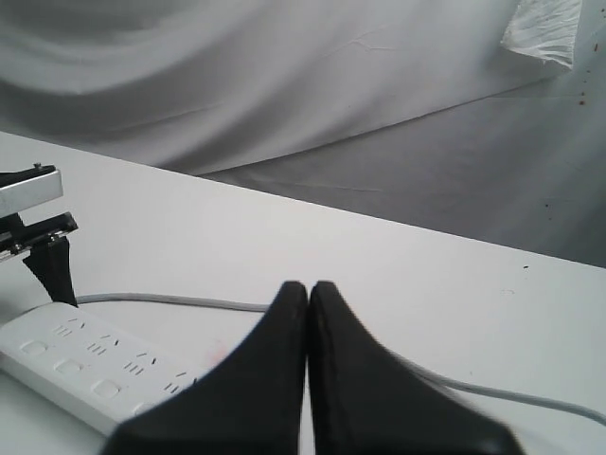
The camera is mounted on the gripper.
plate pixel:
Plate not visible.
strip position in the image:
x=85, y=365
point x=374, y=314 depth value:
496 mm.
